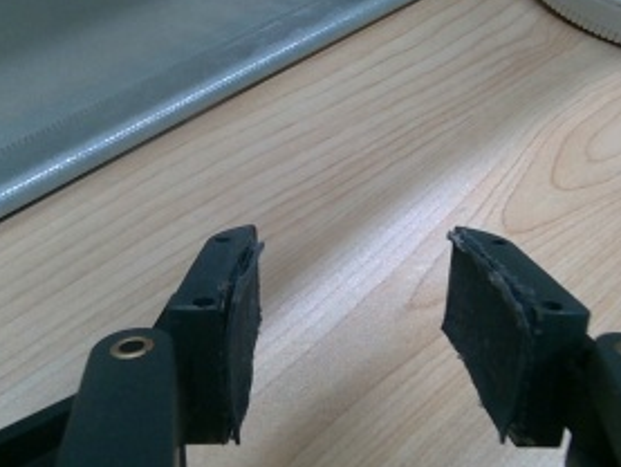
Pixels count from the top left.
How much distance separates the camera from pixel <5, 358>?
I'd estimate 13.9 cm.
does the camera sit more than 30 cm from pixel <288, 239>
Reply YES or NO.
NO.
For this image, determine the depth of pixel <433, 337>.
It's 14.7 cm away.
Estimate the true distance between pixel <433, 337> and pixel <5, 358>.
Estimated: 12.6 cm.
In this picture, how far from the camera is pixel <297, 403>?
The camera is 13.5 cm from pixel <297, 403>.
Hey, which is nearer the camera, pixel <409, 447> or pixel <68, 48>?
Should be pixel <409, 447>.
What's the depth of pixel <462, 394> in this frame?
Roughly 13.8 cm.
